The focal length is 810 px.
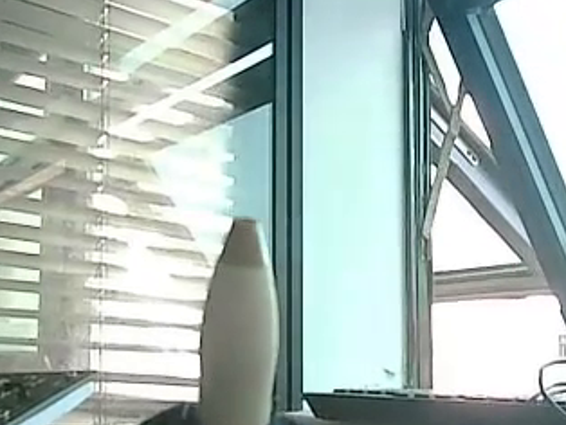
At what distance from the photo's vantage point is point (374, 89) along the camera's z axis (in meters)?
0.865

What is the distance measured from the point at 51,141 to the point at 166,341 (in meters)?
0.203

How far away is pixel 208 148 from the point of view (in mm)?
781

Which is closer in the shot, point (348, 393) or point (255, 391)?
point (255, 391)

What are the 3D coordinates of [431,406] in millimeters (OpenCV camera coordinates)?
(103, 134, 554)

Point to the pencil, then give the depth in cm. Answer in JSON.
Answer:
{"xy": [235, 314], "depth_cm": 11.7}

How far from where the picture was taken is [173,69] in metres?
0.768

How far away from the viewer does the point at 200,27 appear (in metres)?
0.787

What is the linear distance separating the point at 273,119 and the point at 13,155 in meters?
0.265

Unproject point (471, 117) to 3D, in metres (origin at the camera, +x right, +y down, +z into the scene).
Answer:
(0.228, -0.114, 0.998)

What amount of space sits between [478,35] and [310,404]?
0.474 metres

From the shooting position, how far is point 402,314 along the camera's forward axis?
846 millimetres

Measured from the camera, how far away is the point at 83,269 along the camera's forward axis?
2.284 feet

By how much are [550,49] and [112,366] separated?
57.2 centimetres

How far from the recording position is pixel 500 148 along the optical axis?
3.077 feet

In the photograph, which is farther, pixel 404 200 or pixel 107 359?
pixel 404 200

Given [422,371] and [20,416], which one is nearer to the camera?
[20,416]

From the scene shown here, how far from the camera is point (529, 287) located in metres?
1.196
